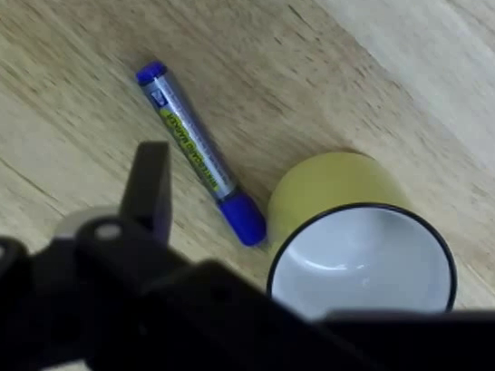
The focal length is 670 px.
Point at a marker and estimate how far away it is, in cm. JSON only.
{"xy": [154, 77], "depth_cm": 37.4}
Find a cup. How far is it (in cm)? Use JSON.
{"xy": [363, 258], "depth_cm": 37.1}
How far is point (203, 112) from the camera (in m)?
0.399
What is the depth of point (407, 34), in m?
0.386
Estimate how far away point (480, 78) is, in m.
0.394
